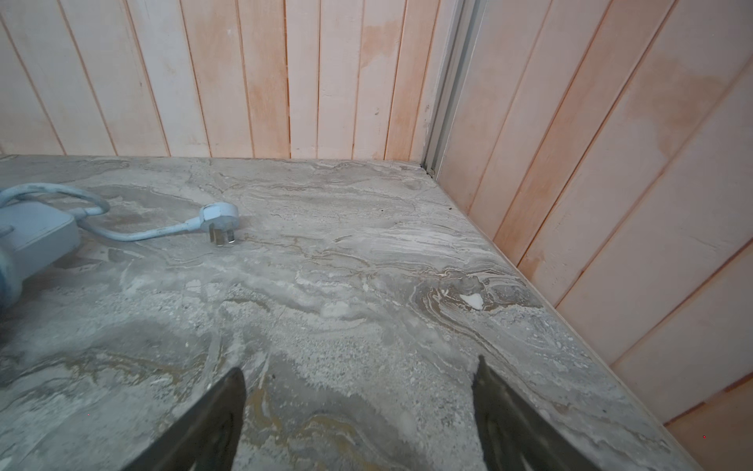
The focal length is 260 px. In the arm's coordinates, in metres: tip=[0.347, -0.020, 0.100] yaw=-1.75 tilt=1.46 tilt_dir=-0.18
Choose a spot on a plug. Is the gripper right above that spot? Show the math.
Plug: pixel (218, 214)
Going straight down, the gripper lands: below the picture
Gap right in the picture ≈ -0.142 m
Gap up in the picture ≈ 0.173 m
Picture right, in the arm's axes = (cos(yaw), sin(yaw)) = (cos(-1.75), sin(-1.75)) = (-0.178, -0.984)
Picture up, in the arm's axes = (-sin(yaw), cos(yaw)) = (0.984, -0.178)
Move = gap right · picture right + gap up · picture up = -0.142 · (-0.178, -0.984) + 0.173 · (0.984, -0.178) = (0.196, 0.109) m
Target = tip + move = (0.347, -0.020) + (0.196, 0.109) = (0.543, 0.089) m
Distance to move = √(0.196² + 0.109²) = 0.224 m
Lined up (within 0.02 m)? 0.224 ≥ 0.02, so no
